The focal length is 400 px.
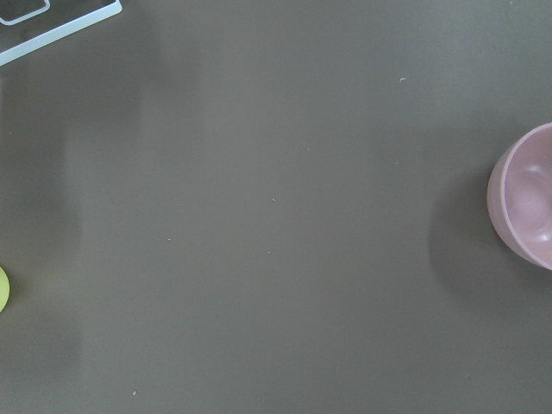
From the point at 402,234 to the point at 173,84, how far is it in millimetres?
257

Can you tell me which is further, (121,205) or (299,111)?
(299,111)

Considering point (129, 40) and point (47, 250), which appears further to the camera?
point (129, 40)

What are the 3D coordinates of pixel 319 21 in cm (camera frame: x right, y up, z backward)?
(4.3, 18.5, -39.6)

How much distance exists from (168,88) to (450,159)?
280 millimetres

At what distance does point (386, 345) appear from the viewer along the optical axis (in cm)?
36.9

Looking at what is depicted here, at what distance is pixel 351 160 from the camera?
1.262ft

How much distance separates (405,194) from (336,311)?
130 millimetres

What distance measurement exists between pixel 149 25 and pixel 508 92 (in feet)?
1.19

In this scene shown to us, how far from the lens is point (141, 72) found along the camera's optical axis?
1.221 ft

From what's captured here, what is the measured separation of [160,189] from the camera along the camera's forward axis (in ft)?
1.19

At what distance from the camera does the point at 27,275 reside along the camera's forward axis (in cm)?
34.4

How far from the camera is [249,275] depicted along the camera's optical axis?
36.3 cm

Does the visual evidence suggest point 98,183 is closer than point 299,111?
Yes

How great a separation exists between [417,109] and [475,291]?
0.608 feet

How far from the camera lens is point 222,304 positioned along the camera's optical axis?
0.36 m

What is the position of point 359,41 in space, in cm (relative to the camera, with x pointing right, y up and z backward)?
(8.2, 16.6, -39.8)

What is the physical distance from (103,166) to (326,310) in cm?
24.0

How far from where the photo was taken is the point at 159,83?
1.223 ft

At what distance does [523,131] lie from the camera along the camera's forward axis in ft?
1.34

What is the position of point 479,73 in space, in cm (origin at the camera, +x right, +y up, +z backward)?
(20.8, 13.8, -40.8)
